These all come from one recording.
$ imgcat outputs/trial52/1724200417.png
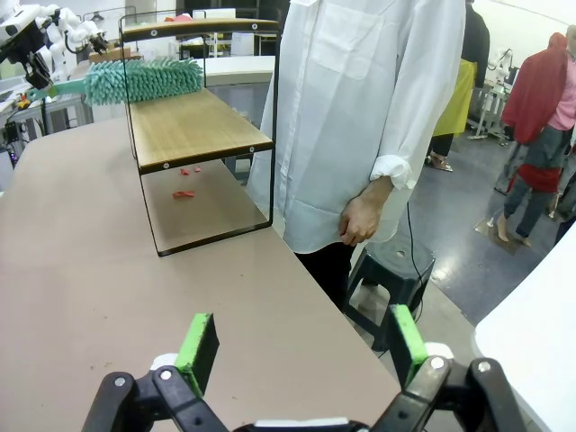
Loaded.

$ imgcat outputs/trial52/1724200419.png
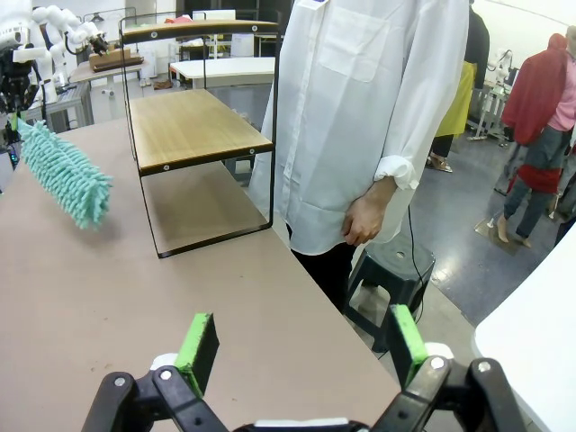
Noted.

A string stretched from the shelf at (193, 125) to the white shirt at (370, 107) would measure 33.8cm.
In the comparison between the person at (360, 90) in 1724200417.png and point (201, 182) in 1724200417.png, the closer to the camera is the person at (360, 90) in 1724200417.png.
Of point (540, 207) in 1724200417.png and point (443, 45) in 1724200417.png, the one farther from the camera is point (540, 207) in 1724200417.png.
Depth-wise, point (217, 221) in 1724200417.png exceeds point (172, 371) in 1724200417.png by 49.7cm.
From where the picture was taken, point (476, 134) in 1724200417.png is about 385.7cm away.
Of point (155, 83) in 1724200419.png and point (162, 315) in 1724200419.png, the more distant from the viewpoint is point (155, 83) in 1724200419.png.
